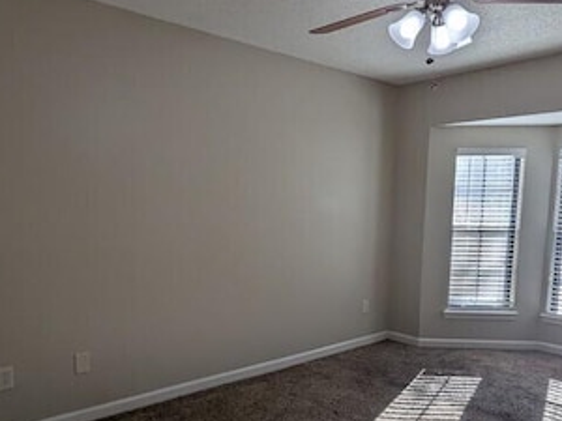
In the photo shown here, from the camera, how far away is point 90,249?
113 inches

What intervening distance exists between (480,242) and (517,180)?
64 centimetres

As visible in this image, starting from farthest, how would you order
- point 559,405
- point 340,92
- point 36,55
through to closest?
1. point 340,92
2. point 559,405
3. point 36,55

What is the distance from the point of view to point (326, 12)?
9.80 ft

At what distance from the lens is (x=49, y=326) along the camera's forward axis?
8.90 feet

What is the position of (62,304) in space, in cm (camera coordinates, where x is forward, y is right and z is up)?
(276, -124, -54)

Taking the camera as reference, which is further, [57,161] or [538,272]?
[538,272]

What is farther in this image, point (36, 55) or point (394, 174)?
point (394, 174)

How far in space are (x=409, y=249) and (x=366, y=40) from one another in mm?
2041

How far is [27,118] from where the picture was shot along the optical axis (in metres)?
2.65

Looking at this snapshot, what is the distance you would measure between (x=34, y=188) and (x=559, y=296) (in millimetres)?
4347

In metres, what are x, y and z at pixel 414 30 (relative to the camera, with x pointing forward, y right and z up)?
(2.27, 0.59, 0.78)

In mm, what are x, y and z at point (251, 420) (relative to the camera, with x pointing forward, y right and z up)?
(2912, -179, -1293)

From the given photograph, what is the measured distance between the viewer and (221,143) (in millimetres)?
3466

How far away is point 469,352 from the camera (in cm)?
436

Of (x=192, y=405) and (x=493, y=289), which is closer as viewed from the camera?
(x=192, y=405)

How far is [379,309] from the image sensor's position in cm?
473

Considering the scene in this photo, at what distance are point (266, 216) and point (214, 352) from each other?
1.08 m

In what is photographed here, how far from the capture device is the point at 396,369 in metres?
3.91

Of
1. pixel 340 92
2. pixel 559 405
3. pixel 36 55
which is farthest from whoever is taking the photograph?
pixel 340 92

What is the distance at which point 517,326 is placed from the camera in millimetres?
4536

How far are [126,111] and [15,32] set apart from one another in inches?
26.0

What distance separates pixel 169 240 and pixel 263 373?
52.0 inches
